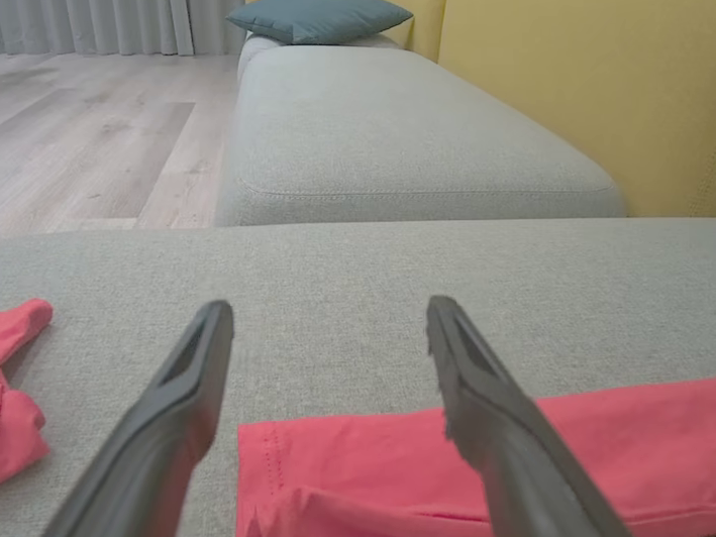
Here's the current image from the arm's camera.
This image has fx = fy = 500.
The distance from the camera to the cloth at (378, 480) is 20.7 centimeters.
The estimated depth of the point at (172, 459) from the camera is 7.1 centimeters.
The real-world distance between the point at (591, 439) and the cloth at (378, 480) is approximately 9.5 centimeters.
